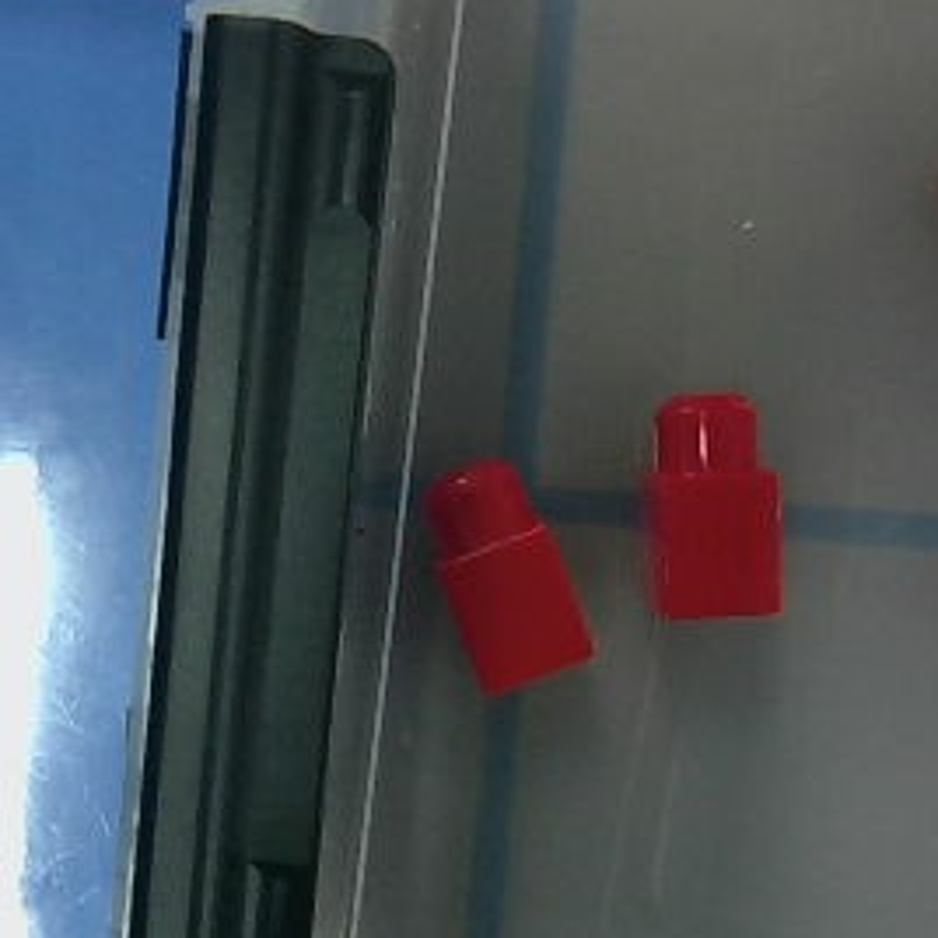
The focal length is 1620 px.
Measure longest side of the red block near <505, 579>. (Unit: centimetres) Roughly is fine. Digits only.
6
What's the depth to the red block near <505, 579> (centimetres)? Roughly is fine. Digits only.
42
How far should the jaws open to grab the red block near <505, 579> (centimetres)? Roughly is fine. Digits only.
3
